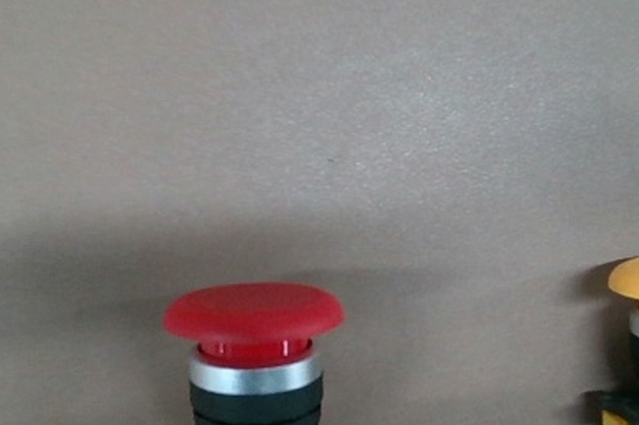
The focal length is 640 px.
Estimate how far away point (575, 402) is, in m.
0.177
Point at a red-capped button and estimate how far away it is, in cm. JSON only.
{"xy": [262, 324], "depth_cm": 12.7}
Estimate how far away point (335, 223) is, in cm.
17.0
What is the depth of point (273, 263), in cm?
17.0
